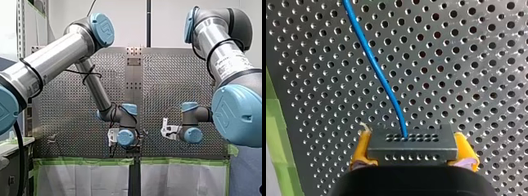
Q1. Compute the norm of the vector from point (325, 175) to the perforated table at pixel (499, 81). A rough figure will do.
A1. 29 centimeters

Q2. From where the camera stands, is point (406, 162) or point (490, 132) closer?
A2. Point (406, 162)

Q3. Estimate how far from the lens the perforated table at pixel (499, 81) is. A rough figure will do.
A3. 29 centimeters

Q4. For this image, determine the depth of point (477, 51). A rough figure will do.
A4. 28 centimeters

